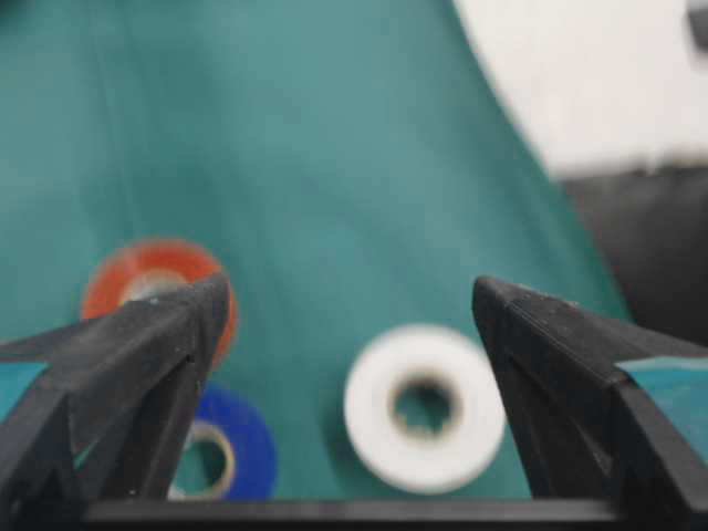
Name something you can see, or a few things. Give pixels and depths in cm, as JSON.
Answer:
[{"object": "white tape", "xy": [423, 408], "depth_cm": 35.5}]

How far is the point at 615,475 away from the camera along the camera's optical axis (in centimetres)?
9.7

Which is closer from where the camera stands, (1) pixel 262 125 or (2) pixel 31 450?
(2) pixel 31 450

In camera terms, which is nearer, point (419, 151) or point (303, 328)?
point (303, 328)

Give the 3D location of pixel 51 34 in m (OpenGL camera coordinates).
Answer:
(-0.186, 0.144, -0.446)

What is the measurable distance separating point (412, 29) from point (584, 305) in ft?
0.680

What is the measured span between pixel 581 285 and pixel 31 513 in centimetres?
33.8

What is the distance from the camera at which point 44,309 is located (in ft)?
1.225

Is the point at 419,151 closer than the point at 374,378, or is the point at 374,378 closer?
the point at 374,378

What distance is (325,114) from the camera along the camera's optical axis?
42.5cm

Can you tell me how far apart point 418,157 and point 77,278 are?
0.203 meters

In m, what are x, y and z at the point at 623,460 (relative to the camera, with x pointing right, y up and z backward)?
(0.037, -0.027, -0.093)

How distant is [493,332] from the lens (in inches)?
5.92

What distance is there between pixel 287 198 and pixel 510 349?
0.274 m

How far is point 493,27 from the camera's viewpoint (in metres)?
0.459

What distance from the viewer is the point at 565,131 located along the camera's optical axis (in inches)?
18.02

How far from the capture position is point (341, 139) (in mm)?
417

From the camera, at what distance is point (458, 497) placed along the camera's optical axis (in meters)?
0.339
